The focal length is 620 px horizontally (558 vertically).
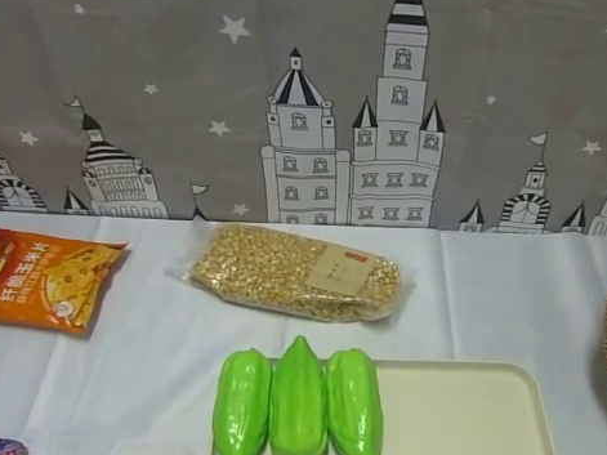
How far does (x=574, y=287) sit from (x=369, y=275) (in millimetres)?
231

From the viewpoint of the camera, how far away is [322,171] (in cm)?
67.3

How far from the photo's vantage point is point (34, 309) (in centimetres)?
60.8

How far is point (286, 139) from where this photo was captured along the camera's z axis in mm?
647

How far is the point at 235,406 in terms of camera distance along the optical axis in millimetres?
511

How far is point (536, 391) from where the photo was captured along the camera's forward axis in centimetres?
56.6

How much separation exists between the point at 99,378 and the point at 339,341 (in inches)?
9.11

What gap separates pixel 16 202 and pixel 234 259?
27.6 centimetres

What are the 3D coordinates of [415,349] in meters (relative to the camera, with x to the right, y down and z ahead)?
(0.112, 0.136, 0.609)

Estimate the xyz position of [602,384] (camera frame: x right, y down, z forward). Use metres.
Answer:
(0.290, 0.169, 0.583)

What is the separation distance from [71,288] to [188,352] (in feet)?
0.460

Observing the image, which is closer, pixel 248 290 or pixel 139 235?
pixel 248 290

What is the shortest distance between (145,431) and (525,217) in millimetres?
479

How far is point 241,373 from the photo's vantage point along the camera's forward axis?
0.531 metres

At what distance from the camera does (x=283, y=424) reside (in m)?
0.501

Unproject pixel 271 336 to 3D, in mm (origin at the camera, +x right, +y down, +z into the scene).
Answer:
(-32, 121, 611)

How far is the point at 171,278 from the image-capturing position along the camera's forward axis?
0.662m

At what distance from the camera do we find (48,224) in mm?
727

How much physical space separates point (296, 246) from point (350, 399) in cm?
20.6
